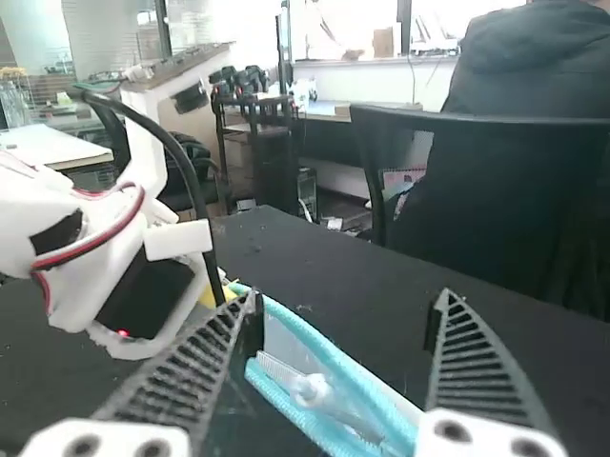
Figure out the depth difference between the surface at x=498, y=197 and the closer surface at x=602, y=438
336 mm.
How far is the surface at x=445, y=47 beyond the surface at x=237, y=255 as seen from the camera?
1706 mm.
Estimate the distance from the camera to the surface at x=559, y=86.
603 mm.
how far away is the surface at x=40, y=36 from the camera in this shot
2221 mm.
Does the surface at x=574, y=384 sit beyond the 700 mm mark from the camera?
No.
